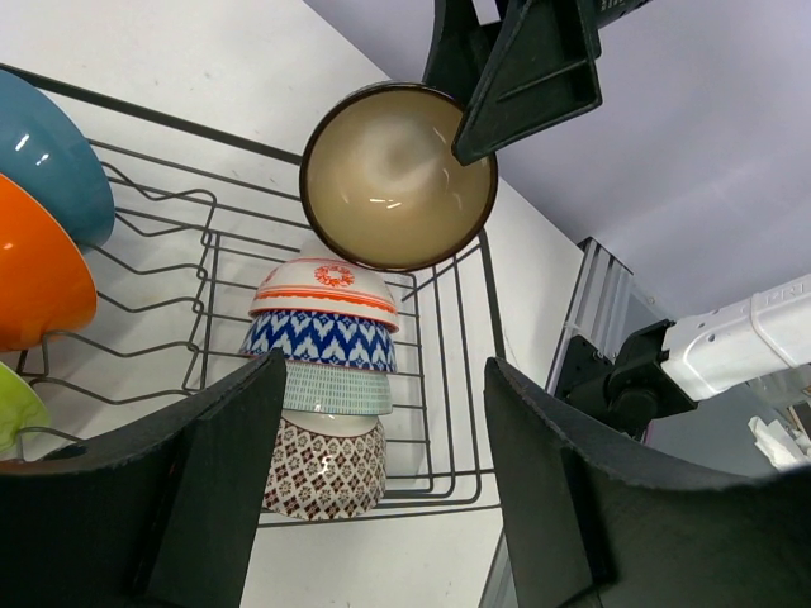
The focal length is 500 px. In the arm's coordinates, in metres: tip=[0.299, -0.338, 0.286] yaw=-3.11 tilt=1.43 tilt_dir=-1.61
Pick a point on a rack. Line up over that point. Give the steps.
Rack: pixel (186, 256)
Where the gripper would land: (214, 496)
Error right in the image: about -0.061 m
Error up in the image: about 0.184 m
Image right, in the arm's axes = (cos(yaw), sin(yaw)) = (cos(-3.11), sin(-3.11)) = (-1.000, -0.032)
Image up, in the arm's axes = (-sin(yaw), cos(yaw)) = (0.032, -1.000)
Move = error right * image right + error up * image up = -0.061 * (-1.000, -0.032) + 0.184 * (0.032, -1.000) = (0.067, -0.182) m
New position = tip + move = (0.299, -0.338) + (0.067, -0.182) = (0.366, -0.520) m
Length of the move = sqrt(0.067^2 + (-0.182)^2) = 0.194 m
Already lined up (within 0.02 m)? 0.194 >= 0.02, so no
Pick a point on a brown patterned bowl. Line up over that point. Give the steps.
Brown patterned bowl: pixel (327, 469)
Where the gripper would land: (214, 496)
Error right in the image: about 0.046 m
Error up in the image: about 0.007 m
Image right, in the arm's axes = (cos(yaw), sin(yaw)) = (cos(-3.11), sin(-3.11)) = (-1.000, -0.032)
Image up, in the arm's axes = (-sin(yaw), cos(yaw)) = (0.032, -1.000)
Move = error right * image right + error up * image up = 0.046 * (-1.000, -0.032) + 0.007 * (0.032, -1.000) = (-0.046, -0.008) m
New position = tip + move = (0.299, -0.338) + (-0.046, -0.008) = (0.253, -0.346) m
Length of the move = sqrt((-0.046)^2 + (-0.008)^2) = 0.047 m
Already lined up (within 0.02 m)? 0.047 >= 0.02, so no
